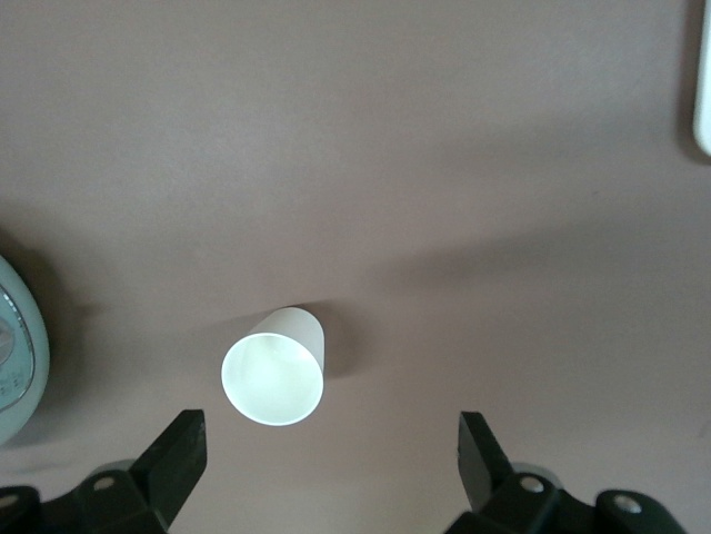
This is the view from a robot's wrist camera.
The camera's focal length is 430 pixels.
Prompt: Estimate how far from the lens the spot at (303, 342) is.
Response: Around 32.0 centimetres.

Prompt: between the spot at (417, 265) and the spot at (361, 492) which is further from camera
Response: The spot at (361, 492) is further.

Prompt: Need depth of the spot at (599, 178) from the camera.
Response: Approximately 34.8 centimetres.

